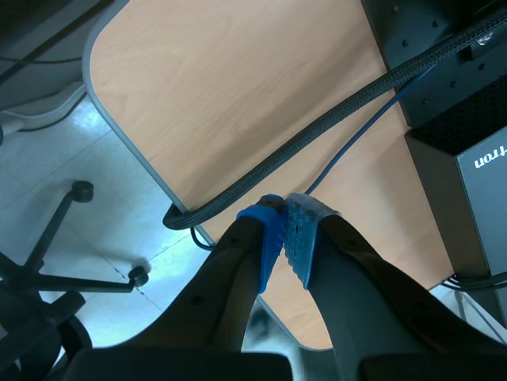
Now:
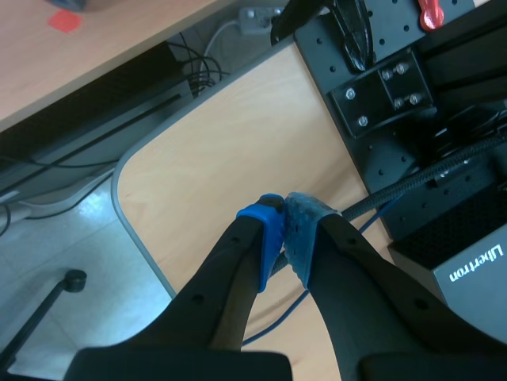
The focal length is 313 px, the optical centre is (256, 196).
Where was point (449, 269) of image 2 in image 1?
[475, 155]
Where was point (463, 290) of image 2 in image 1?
[487, 179]
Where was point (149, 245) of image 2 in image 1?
[138, 142]
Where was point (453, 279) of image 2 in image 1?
[478, 165]
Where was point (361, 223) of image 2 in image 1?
[376, 108]
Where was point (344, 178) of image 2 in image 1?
[360, 52]
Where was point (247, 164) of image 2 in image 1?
[242, 38]
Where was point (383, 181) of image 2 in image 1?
[407, 53]
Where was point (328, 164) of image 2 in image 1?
[341, 35]
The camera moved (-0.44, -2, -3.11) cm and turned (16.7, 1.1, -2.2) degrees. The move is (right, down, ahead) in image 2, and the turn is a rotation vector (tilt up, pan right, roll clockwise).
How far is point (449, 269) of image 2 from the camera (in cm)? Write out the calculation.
Match in image 1: (475, 155)
Lens distortion: small
Corrected for the turn = (475, 155) rotated by (-16.7, -1.1, 2.2) degrees = (468, 255)
Disparity in x = 468 - 449 = 19 px
Pixels from centre = 468 - 256 = 212 px
Depth = (focal length × move right - pixels from centre × move ahead) / disparity = (313 × (-0.44) - 212 × (-3.11)) / 19 = (-137.72 - (-659.32)) / 19 = 521.6 / 19 = 27.5 cm
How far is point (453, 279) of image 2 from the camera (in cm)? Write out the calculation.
Match in image 1: (478, 165)
Lens distortion: small
Corrected for the turn = (478, 165) rotated by (-16.7, -1.1, 2.2) degrees = (472, 265)
Disparity in x = 472 - 453 = 19 px
Pixels from centre = 472 - 256 = 216 px
Depth = (focal length × move right - pixels from centre × move ahead) / disparity = (313 × (-0.44) - 216 × (-3.11)) / 19 = (-137.72 - (-671.76)) / 19 = 534.04 / 19 = 28.1 cm
